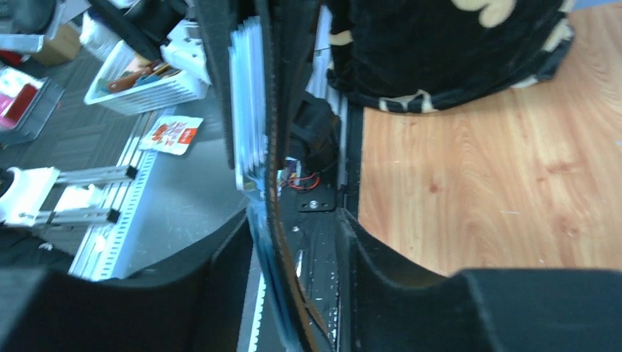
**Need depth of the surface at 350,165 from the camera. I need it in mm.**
559mm

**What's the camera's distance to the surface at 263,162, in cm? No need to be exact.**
12cm

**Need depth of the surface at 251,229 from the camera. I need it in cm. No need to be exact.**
12cm

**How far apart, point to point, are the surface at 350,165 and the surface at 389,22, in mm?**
234mm

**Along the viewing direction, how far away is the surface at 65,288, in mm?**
35mm

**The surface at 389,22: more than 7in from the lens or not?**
yes

